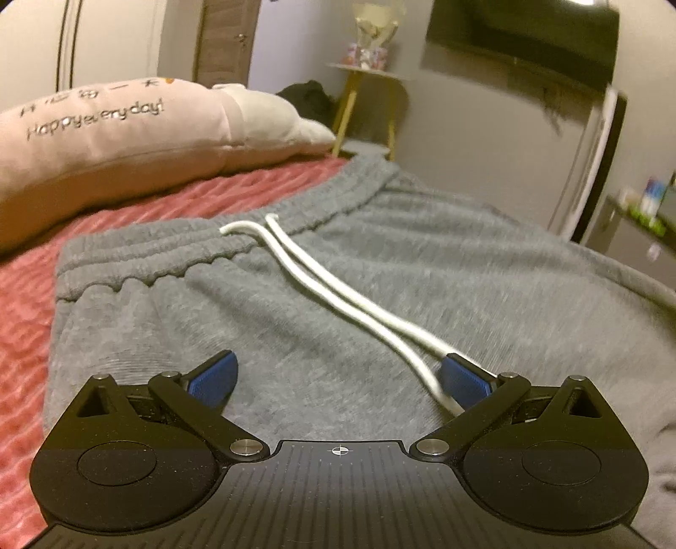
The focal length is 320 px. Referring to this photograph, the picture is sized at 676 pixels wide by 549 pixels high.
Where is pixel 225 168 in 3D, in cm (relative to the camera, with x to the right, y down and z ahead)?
(-14.5, -14.2, 36.0)

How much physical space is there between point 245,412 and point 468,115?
1885 millimetres

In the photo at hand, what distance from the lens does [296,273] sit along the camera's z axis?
0.217 m

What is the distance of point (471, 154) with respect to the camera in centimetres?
160.9

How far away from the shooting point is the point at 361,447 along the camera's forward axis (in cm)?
6.2

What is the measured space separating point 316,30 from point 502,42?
53.62 inches

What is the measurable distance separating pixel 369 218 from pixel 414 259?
3.10 inches

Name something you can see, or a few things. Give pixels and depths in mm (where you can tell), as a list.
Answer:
- pillow (118, 126)
- grey sweatpants (422, 287): 241 mm
- pink ribbed blanket (25, 329)

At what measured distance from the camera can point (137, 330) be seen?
0.161 metres

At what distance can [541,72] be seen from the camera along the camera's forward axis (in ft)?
3.681

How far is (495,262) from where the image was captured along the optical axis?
30.5 centimetres

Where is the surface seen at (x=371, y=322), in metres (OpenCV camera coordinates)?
(0.018, 0.025, 0.194)

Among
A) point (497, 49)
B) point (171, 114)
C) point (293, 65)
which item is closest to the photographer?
point (171, 114)

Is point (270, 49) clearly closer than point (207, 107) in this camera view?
No

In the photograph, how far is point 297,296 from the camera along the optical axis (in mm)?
213

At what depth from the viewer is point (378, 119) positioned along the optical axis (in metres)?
1.850

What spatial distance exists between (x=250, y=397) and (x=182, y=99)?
30.9 centimetres

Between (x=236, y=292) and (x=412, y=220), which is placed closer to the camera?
(x=236, y=292)
